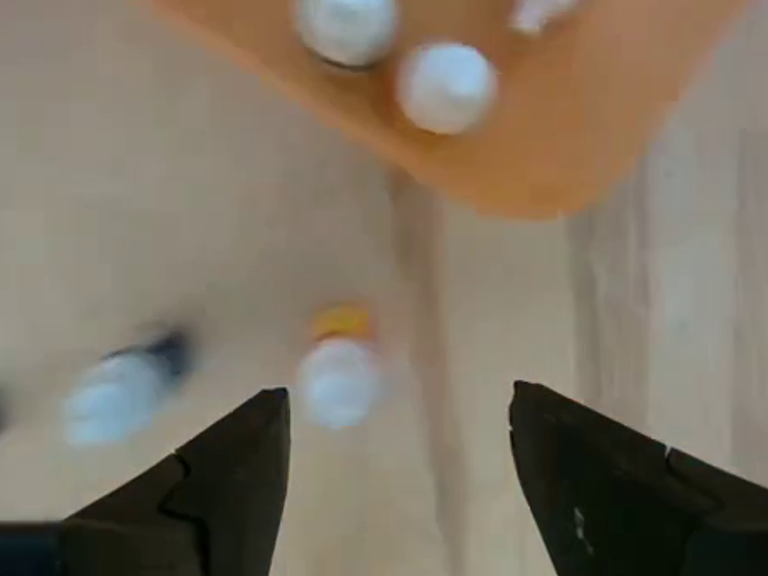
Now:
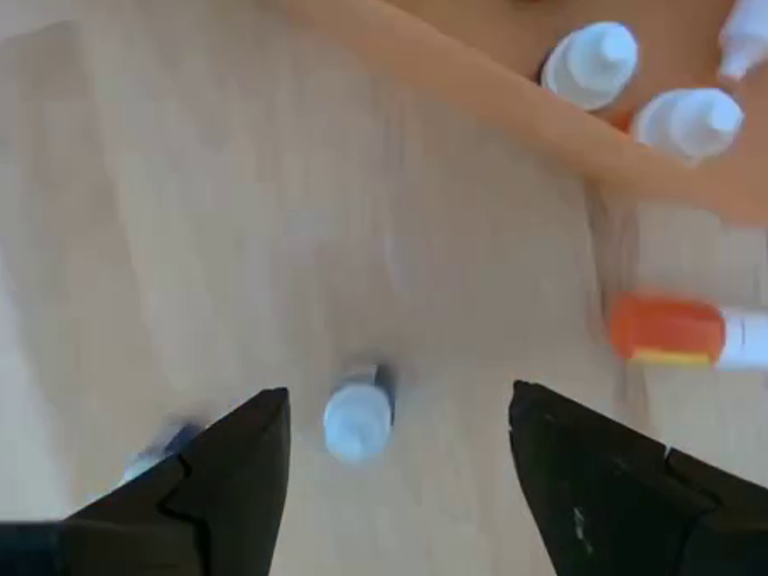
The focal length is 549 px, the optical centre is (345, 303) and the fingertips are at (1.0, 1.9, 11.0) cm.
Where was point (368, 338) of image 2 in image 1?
[160, 303]
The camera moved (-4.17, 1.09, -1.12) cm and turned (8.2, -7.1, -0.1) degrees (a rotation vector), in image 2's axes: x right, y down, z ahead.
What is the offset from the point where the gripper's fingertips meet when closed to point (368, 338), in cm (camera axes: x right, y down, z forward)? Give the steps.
Match in image 1: (160, 303)
Lens distortion: small
Corrected for the turn = (160, 303) rotated by (-8.2, 7.1, 0.1) degrees = (232, 381)
Parallax in x = 232 - 368 = -136 px
Pixels from centre = 232 - 345 = -113 px
Depth = (focal length * move right - pixels from centre * move ahead) / parallax = (549 * (-4.17) - (-113) * (-1.12)) / (-136) = (-2289.33 - 126.56) / (-136) = -2415.89 / (-136) = 17.8 cm
Right of the camera = (x - centre x) * depth / focal length = (368 - 345) * 17.8 / 549 = 0.7 cm
Down from the camera = (y - centre y) * depth / focal length = (338 - 303) * 17.8 / 549 = 1.1 cm
Offset = (right, down, depth) - fingertips = (0.7, 1.1, 17.8) - (1.0, 1.9, 11.0) = (-0.3, -0.8, 6.8) cm
Between the fingers? no
